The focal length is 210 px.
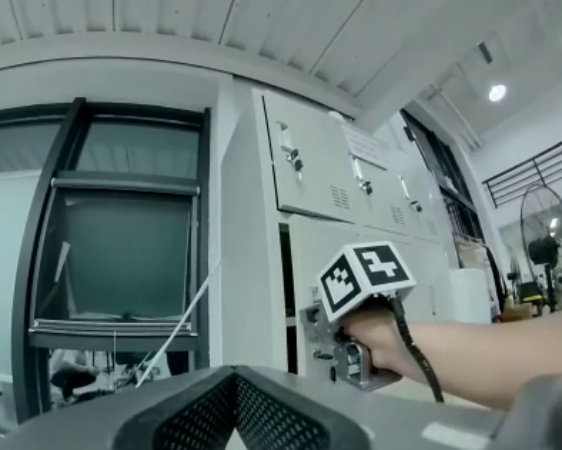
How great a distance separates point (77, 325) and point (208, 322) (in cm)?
62.3

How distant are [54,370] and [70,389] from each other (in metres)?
0.13

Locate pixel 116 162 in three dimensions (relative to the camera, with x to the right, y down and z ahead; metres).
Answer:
(-1.043, -0.460, 1.160)

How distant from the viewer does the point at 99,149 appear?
1133 millimetres

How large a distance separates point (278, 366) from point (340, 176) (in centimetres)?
54.5

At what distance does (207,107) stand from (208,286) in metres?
1.29

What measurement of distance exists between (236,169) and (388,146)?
70.9cm

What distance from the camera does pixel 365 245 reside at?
9.95 inches

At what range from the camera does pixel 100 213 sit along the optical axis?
966 mm

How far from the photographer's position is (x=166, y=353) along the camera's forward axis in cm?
82.0

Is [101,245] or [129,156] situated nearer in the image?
[101,245]

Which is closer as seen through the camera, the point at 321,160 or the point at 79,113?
the point at 321,160

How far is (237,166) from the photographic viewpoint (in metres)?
0.71

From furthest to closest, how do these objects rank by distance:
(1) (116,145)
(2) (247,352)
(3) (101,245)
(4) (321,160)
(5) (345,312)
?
1. (1) (116,145)
2. (3) (101,245)
3. (4) (321,160)
4. (2) (247,352)
5. (5) (345,312)

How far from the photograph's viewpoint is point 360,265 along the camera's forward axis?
229 mm

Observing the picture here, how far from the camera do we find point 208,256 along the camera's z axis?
99.8cm

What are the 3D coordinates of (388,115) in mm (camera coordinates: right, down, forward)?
(936, -959, 1777)

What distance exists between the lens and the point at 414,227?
0.80m

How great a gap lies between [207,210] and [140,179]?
0.42 meters

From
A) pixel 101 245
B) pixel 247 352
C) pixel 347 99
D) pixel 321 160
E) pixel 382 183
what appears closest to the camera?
pixel 247 352

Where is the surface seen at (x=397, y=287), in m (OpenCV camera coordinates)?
(0.126, 0.062, 0.216)

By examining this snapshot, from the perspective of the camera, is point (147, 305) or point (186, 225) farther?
point (186, 225)

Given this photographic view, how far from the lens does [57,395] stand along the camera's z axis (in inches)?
20.48
